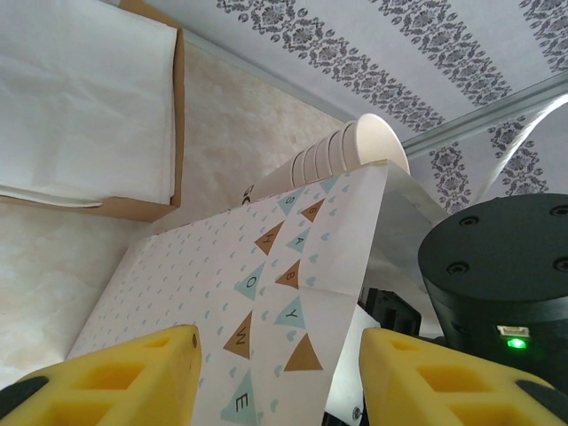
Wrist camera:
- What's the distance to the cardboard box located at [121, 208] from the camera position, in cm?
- 31 cm
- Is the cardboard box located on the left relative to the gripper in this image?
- yes
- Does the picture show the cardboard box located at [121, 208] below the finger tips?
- no
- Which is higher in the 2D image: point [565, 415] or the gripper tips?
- the gripper tips
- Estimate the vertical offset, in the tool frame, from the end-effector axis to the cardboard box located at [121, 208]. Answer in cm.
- 6 cm down
